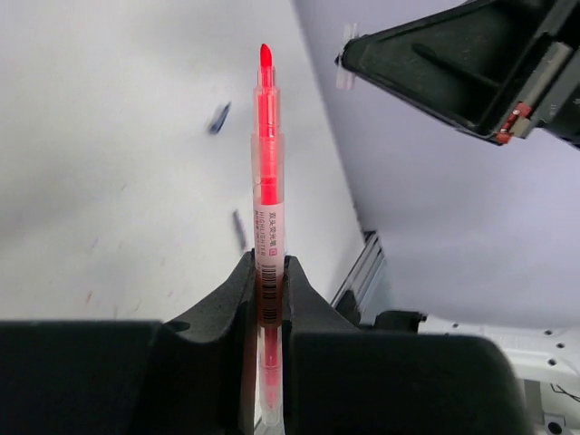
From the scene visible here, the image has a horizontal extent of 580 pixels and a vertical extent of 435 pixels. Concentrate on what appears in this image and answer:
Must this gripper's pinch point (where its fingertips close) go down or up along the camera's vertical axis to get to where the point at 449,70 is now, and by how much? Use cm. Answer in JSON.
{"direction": "up", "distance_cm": 9.3}

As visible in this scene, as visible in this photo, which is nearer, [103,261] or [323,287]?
[103,261]

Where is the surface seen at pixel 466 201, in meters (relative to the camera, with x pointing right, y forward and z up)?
(0.335, 0.666, 0.034)

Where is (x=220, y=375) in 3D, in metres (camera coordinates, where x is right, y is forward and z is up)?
(-0.012, 0.063, -0.028)

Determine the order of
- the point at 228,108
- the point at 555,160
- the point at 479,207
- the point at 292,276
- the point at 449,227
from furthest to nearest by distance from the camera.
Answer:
the point at 449,227, the point at 479,207, the point at 555,160, the point at 228,108, the point at 292,276

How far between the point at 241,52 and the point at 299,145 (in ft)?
0.54

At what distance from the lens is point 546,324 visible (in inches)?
27.89

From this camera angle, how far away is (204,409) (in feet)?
0.20

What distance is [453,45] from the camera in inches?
6.87

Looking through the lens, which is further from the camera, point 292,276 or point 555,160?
point 555,160

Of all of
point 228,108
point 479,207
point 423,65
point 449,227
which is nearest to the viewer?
point 423,65

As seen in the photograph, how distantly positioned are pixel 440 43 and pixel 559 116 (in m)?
0.08

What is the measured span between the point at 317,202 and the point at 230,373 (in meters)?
0.53

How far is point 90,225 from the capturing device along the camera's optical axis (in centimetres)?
28.4

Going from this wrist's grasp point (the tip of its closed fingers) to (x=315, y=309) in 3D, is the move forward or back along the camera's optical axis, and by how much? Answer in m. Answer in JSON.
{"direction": "back", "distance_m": 0.060}

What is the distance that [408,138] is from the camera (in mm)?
661

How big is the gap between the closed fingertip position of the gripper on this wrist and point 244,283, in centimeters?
4.2

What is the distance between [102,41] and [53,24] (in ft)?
0.13

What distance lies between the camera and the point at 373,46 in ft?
0.58

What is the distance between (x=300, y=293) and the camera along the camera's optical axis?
3.99 inches

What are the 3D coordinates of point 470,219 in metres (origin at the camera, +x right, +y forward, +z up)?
(0.350, 0.677, 0.000)

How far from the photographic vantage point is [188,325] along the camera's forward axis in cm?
7.5

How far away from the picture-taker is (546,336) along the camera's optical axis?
1.334 feet

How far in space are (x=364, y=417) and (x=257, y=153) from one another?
87mm

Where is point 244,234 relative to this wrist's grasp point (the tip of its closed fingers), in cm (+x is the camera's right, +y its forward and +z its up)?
(-4.8, 28.2, 0.0)

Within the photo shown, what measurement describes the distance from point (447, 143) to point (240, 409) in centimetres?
64.8

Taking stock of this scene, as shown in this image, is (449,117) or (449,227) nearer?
(449,117)
